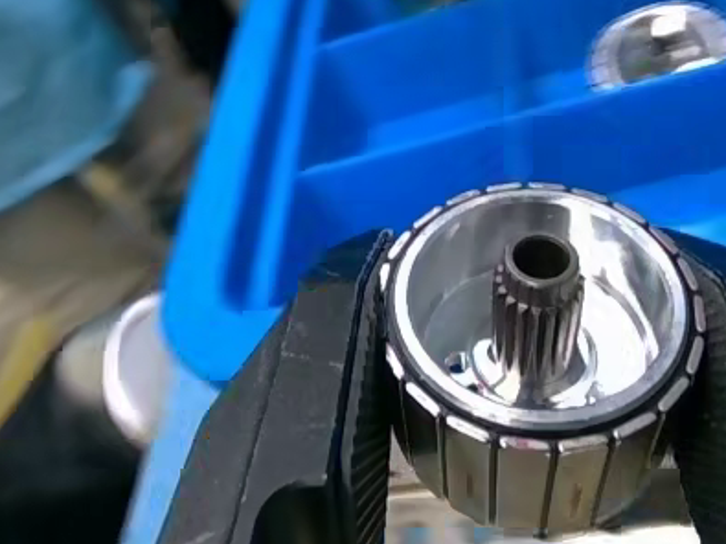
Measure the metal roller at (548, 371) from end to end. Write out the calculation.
Physical span ≈ 4.0 cm
Endpoints: (531, 186), (563, 533)
Span in the image = √((563 − 531)² + (533 − 186)²) = 348 px
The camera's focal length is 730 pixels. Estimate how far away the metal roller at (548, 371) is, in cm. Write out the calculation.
Depth = focal length × physical span ÷ span in the image = 730 × 4.0 ÷ 348 = 8.4 cm
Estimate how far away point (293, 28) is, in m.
0.194
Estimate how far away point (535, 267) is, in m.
0.082
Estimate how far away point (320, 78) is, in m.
0.188
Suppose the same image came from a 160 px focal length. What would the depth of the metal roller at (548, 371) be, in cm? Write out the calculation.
Depth = focal length × physical span ÷ span in the image = 160 × 4.0 ÷ 348 = 1.8 cm
